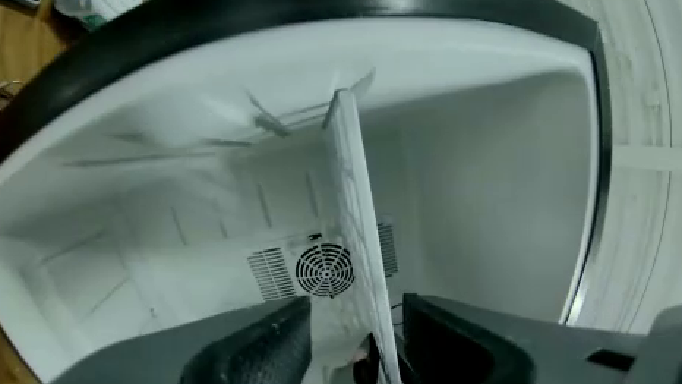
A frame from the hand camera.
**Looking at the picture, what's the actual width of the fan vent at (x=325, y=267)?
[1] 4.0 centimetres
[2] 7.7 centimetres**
[2]

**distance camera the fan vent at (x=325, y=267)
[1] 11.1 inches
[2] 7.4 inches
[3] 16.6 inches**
[1]

